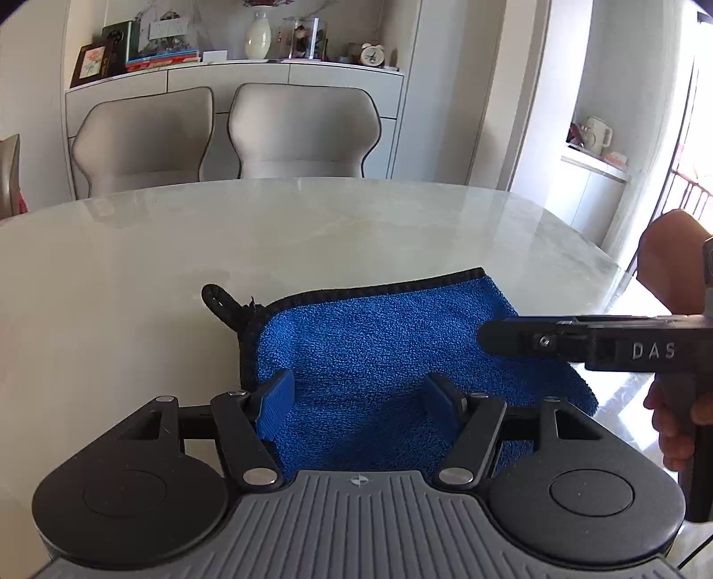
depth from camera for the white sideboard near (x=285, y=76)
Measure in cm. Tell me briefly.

The depth is 91.3 cm.

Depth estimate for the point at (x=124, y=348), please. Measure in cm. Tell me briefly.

The depth is 17.8 cm.

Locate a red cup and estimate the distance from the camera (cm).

I don't see the red cup anywhere in the frame.

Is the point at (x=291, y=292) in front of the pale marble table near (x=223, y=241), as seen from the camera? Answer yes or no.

yes

